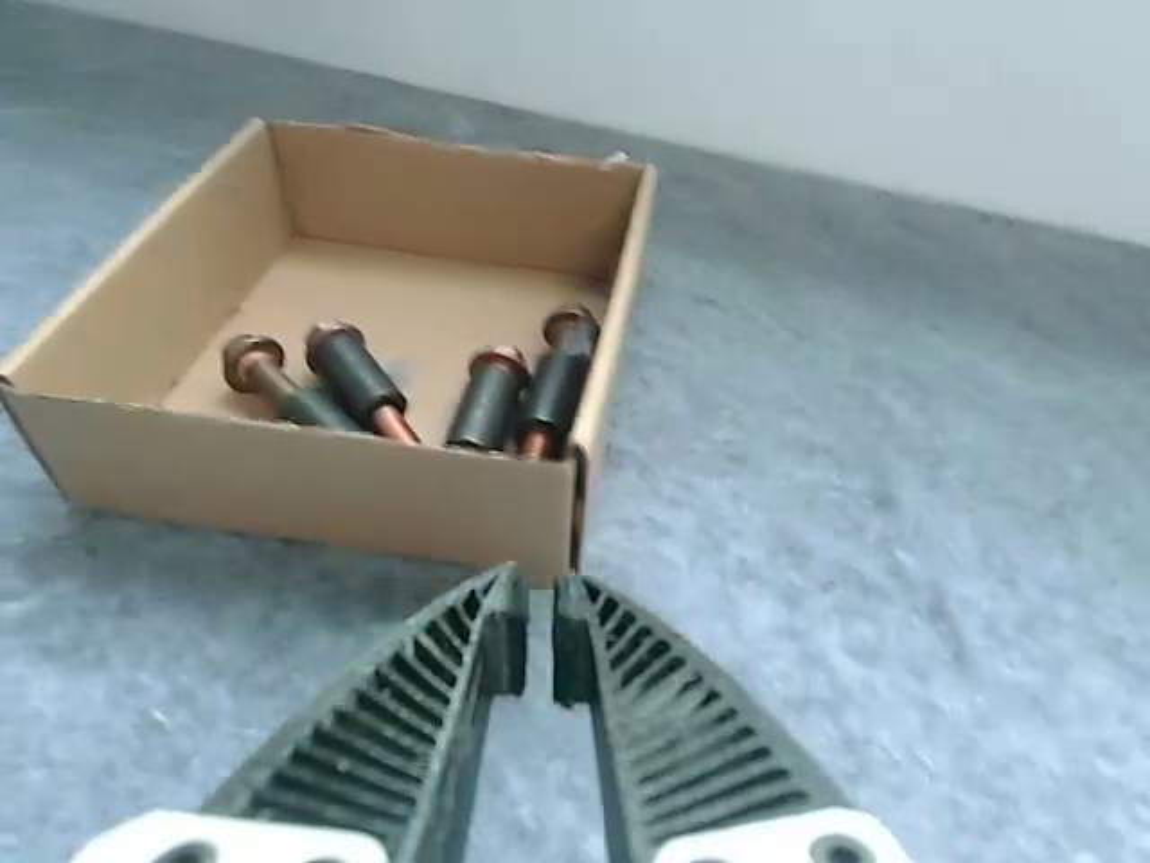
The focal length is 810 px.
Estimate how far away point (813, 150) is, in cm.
40.4
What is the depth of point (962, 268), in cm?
35.2
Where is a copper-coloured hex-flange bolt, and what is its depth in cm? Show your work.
Pixel: (365, 391)
Endpoints: (340, 402), (385, 370)
Span in pixels = sqrt((385 - 340)^2 + (402 - 370)^2) = 55 px
Actual span: about 1.7 cm
Depth = focal length * actual span / span in pixels = 810 * 1.7 / 55 = 25.0 cm
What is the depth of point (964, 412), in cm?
28.6
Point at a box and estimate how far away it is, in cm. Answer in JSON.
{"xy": [441, 247], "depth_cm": 32.7}
